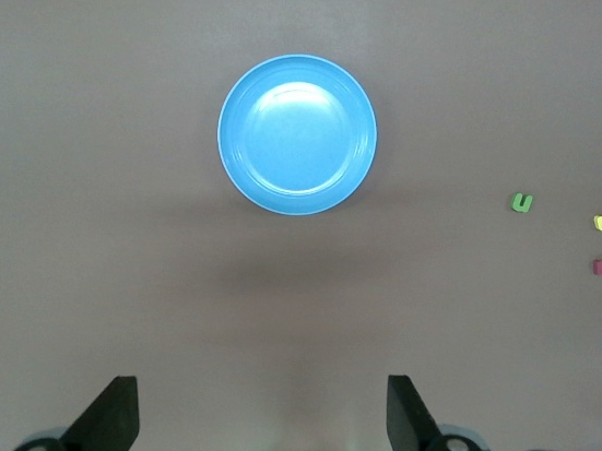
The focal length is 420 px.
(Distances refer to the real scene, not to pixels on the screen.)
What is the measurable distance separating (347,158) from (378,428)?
1.411 feet

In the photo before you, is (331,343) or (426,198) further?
(331,343)

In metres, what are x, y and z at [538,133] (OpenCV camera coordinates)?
(0.307, -0.119, 0.553)

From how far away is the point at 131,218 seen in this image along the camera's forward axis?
56.9 centimetres

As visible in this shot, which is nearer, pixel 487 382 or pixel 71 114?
pixel 71 114

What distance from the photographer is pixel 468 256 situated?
595 mm

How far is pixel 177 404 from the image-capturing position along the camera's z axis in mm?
649

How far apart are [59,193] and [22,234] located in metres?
0.08

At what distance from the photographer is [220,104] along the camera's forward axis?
53.3 centimetres

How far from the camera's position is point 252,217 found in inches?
22.53

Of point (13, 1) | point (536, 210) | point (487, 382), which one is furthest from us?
point (487, 382)

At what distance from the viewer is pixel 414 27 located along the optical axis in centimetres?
51.5

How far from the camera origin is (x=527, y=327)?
24.65 inches

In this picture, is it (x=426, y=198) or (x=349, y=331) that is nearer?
(x=426, y=198)

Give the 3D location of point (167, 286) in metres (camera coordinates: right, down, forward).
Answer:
(-0.189, 0.087, 0.596)

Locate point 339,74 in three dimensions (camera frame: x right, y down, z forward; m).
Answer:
(0.046, -0.182, 0.512)

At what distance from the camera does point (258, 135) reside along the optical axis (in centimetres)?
53.8

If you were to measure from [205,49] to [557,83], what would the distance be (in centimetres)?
44.2

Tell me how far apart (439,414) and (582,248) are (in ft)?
1.06

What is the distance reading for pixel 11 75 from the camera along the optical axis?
0.52m

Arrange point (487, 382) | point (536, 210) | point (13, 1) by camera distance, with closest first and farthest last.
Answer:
point (13, 1)
point (536, 210)
point (487, 382)

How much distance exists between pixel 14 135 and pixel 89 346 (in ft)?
1.03

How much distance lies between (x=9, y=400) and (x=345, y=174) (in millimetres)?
619
